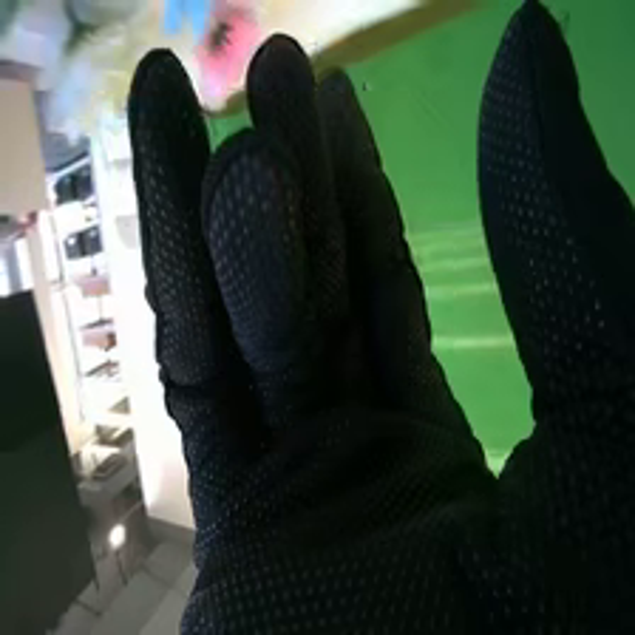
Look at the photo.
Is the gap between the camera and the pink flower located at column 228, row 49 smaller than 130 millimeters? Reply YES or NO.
NO
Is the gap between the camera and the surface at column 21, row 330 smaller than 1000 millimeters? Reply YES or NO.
YES
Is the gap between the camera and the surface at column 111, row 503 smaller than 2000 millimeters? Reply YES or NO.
NO
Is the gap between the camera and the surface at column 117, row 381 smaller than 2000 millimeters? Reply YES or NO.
NO
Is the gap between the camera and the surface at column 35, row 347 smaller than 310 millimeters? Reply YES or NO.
NO
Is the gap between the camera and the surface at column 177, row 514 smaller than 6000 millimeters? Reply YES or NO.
YES
